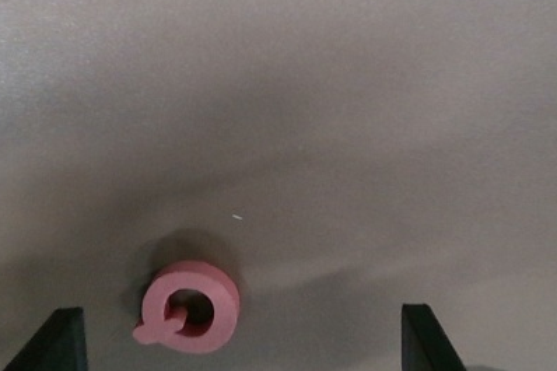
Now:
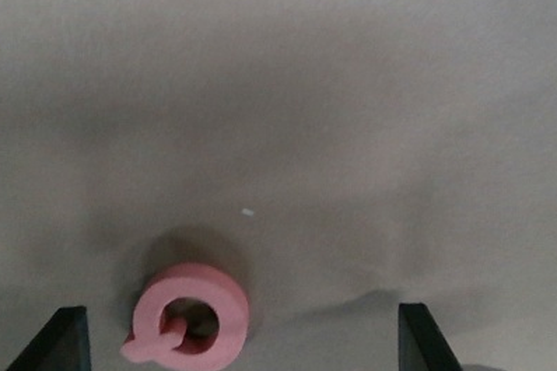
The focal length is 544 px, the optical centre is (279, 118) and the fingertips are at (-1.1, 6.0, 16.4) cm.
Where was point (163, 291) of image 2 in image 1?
[166, 284]
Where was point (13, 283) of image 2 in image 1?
[40, 277]
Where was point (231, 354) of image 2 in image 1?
[226, 336]
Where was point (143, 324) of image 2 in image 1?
[150, 311]
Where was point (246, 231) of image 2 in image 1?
[237, 232]
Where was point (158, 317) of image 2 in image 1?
[163, 305]
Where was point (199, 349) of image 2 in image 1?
[198, 332]
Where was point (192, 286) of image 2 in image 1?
[191, 279]
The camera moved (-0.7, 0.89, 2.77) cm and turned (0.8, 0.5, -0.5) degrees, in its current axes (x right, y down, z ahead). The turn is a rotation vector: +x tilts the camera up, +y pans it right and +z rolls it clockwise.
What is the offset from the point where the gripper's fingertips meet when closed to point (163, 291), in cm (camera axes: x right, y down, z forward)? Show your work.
In image 1: (166, 284)
Lens distortion: small
Without the rotation = (166, 284) rotated by (-0.8, -0.5, 0.5) degrees = (159, 292)
Parallax in x = 159 - 163 = -4 px, too small to triangulate
Depth ~ 14.9 cm
Right of the camera = (x - centre x) * depth / focal length = (163 - 279) * 14.9 / 544 = -3.2 cm
Down from the camera = (y - centre y) * depth / focal length = (291 - 118) * 14.9 / 544 = 4.7 cm
From the fingertips = (right, down, depth) - fingertips = (-3.2, 4.7, 14.9) - (-1.1, 6.0, 16.4) = (-2.1, -1.3, -1.5) cm
Is that point where the fingertips would close? maybe
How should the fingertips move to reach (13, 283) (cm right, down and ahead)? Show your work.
In image 1: (40, 277)
Lens distortion: small
Without the rotation = (40, 277) rotated by (-0.8, -0.5, 0.5) degrees = (32, 284)
Parallax in x = 32 - 13 = 19 px
Pixels from centre = 32 - 279 = -247 px
Depth = (focal length * move right - pixels from centre * move ahead) / parallax = (544 * (-0.7) - (-247) * 2.77) / 19 = (-380.8 - (-684.19)) / 19 = 303.39 / 19 = 16.0 cm
Right of the camera = (x - centre x) * depth / focal length = (13 - 279) * 16.0 / 544 = -7.8 cm
Down from the camera = (y - centre y) * depth / focal length = (283 - 118) * 16.0 / 544 = 4.9 cm
From the fingertips = (right, down, depth) - fingertips = (-7.8, 4.9, 16.0) - (-1.1, 6.0, 16.4) = (-6.7, -1.1, -0.4) cm
Is that point where the fingertips would close? no
